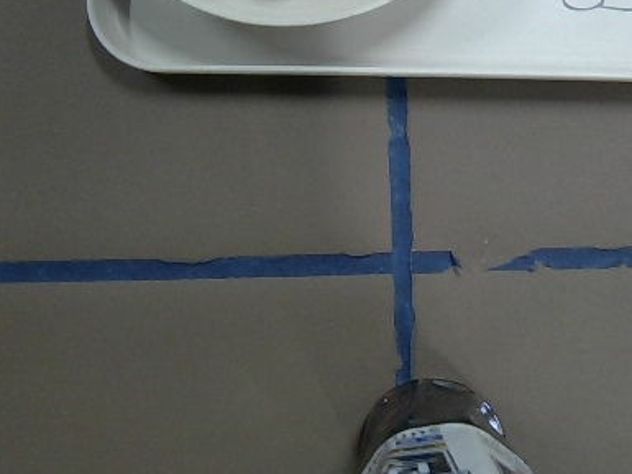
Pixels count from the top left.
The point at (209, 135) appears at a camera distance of 0.363 metres.
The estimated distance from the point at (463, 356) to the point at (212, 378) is 0.116 metres.
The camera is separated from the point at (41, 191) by 0.372 metres.
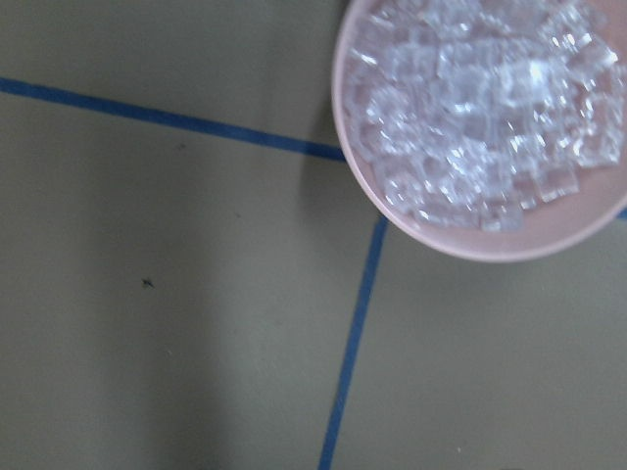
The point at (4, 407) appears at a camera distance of 0.355 metres.
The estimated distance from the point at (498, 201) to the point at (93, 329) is 0.315 metres.
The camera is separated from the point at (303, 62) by 0.338 metres.
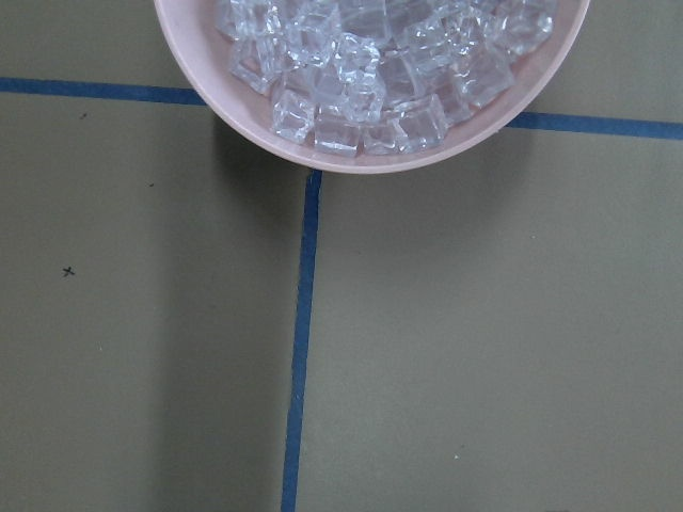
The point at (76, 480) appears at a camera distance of 0.364 metres.
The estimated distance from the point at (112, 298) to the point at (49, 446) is 0.124 metres.
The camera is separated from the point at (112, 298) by 0.351 metres.
